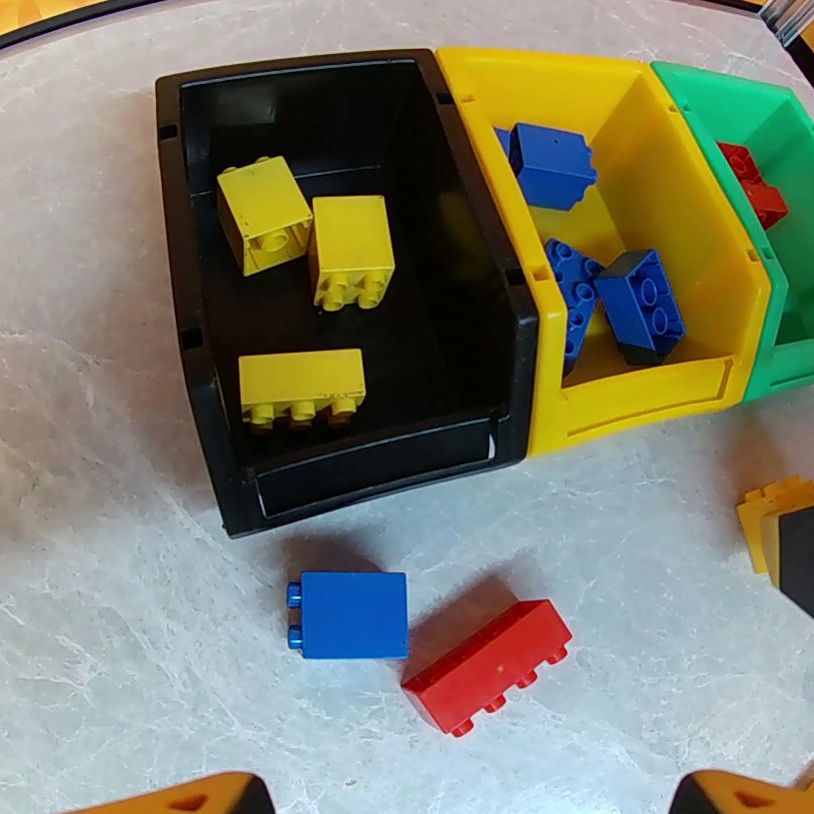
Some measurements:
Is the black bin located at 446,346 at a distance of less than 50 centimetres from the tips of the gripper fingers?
yep
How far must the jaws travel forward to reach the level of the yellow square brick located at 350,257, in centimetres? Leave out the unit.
21.4
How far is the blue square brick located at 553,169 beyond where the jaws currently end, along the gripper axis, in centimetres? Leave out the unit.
27.5
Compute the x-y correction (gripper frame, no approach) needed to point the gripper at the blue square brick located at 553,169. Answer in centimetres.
6.5 to the right, 7.3 up
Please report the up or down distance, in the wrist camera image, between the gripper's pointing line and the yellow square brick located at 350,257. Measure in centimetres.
3.8 up
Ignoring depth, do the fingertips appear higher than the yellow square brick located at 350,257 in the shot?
nope
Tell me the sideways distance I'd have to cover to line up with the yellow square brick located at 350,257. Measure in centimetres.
2.9 to the left
